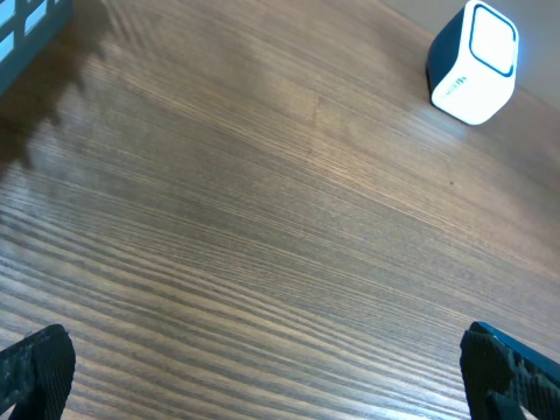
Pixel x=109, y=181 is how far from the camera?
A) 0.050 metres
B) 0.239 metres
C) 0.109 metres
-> B
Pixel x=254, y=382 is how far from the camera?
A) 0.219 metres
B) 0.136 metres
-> A
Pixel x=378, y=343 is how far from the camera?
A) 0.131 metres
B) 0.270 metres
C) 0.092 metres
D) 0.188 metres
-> B
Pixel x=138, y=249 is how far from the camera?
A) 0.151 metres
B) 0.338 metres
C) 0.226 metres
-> C
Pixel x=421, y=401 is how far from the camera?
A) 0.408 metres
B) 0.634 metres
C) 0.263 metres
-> C
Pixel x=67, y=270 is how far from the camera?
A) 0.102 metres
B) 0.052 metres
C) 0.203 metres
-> C
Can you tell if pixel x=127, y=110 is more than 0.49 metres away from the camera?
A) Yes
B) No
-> B
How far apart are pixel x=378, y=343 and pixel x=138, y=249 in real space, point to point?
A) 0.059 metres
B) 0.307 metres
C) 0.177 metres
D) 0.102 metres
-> C
